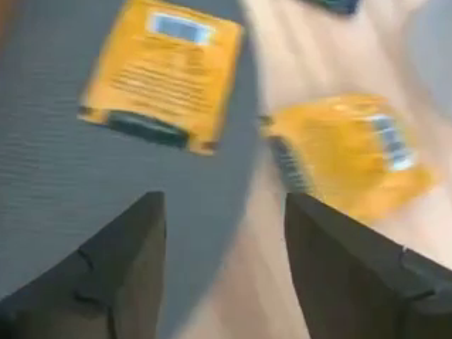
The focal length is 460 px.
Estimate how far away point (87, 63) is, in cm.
23.2
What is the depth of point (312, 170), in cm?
22.2
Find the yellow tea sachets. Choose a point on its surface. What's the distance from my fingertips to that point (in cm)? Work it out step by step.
Where the fingertips would meet: at (230, 211), depth ≈ 10.9 cm
Yellow tea sachets: at (165, 73), depth ≈ 22.7 cm
Forward = object depth - fingertip depth = 22.7 - 10.9 = 11.8 cm
Right of the fingertips ≈ -2.1 cm
Down from the fingertips ≈ -4.8 cm
Total distance = √(forward² + right² + down²) = √(11.8² + (-2.1)² + (-4.8)²) = 12.9 cm
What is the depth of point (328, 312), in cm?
8.3
